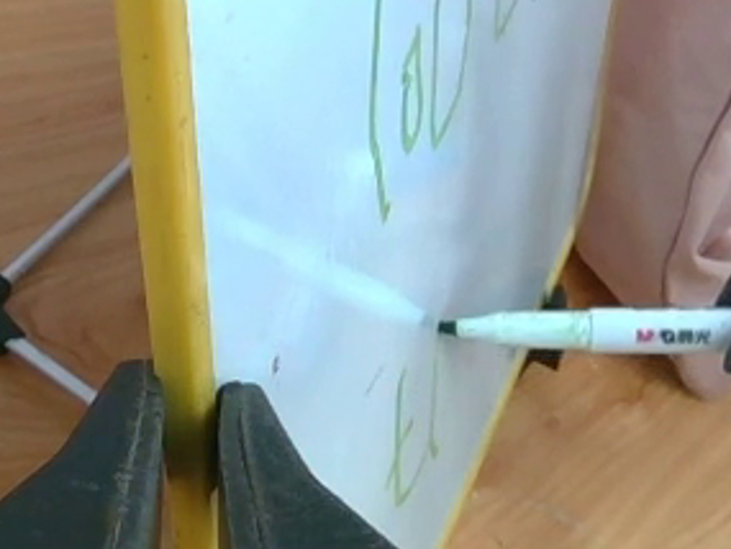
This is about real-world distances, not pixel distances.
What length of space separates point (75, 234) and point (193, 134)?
23.1cm

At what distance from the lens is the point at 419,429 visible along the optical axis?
0.855 feet

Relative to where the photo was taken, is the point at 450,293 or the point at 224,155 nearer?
the point at 224,155

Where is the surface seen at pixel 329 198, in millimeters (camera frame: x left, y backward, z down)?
(6, -168, -11)

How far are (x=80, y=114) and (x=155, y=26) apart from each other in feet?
0.91

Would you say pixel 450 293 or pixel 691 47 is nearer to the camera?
pixel 450 293

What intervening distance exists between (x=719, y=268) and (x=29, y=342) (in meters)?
0.29

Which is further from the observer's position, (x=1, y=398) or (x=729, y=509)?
(x=729, y=509)

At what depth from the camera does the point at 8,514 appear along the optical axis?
91 mm

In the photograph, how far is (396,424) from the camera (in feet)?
0.78

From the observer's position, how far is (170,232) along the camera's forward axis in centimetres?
12.2

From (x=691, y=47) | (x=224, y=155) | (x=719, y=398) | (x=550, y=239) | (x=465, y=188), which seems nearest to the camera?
(x=224, y=155)

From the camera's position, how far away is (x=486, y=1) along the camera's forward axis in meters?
0.24

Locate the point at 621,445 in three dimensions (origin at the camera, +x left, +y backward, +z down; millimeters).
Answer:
(-98, -452, 66)

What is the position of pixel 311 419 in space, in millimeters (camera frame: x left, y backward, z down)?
(9, -180, 23)

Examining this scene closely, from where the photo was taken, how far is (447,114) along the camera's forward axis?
0.742 ft

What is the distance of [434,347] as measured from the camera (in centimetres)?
26.0

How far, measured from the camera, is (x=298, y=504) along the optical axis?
0.10m

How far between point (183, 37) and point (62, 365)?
21.1 centimetres

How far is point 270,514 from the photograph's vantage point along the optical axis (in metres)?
0.09

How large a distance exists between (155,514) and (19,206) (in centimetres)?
25.0

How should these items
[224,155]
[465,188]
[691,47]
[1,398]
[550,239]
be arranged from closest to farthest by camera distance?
[224,155]
[465,188]
[1,398]
[550,239]
[691,47]

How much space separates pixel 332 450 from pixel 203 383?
0.07 metres
